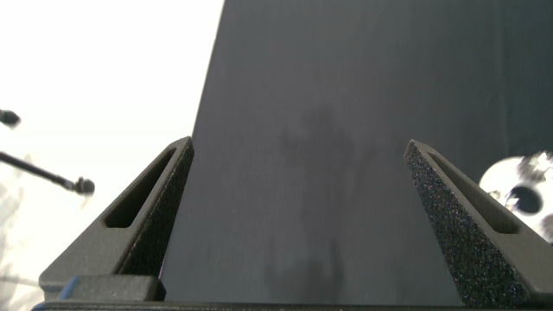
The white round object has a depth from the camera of 0.472 metres.
